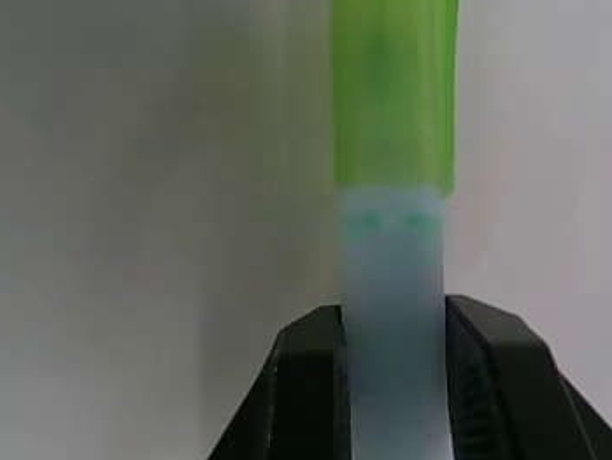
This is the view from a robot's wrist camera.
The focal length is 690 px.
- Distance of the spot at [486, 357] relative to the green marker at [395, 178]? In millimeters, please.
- Around 29 millimeters.
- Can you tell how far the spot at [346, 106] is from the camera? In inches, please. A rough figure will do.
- It's about 4 inches away.
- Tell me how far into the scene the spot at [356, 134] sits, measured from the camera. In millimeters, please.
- Depth: 92 millimeters.
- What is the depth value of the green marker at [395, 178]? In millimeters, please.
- The green marker at [395, 178] sits about 91 millimeters away.
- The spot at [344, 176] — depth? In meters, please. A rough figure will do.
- Maybe 0.09 meters.
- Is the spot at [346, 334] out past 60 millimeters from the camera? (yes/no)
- yes
